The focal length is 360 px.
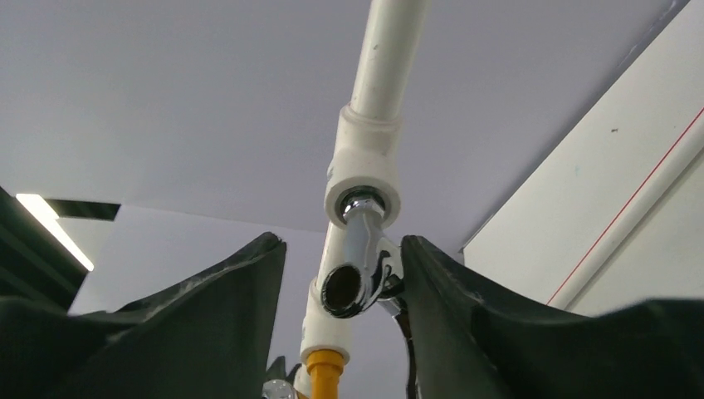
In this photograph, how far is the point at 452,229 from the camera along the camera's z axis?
924mm

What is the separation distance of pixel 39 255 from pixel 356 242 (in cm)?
248.2

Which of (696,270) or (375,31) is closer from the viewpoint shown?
(375,31)

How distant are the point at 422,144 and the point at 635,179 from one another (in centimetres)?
33.4

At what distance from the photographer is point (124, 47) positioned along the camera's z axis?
0.557 metres

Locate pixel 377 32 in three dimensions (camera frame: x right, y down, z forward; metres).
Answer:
(0.012, -0.071, 0.153)

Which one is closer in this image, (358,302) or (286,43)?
(358,302)

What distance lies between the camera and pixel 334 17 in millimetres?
502

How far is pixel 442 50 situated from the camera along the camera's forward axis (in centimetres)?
52.9

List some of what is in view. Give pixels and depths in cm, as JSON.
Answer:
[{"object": "white tee", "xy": [366, 170], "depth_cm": 16.9}, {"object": "white pipe rail", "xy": [381, 58], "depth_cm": 15.7}]

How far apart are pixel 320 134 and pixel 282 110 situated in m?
0.086

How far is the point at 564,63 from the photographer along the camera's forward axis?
0.526 meters

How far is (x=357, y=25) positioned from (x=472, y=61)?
0.182 meters

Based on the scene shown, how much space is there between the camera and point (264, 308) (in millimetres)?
117

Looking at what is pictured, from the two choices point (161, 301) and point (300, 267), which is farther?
point (300, 267)

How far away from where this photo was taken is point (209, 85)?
0.606 metres

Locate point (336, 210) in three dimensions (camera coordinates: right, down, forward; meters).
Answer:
(-0.006, 0.006, 0.176)

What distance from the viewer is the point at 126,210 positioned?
91.8 cm
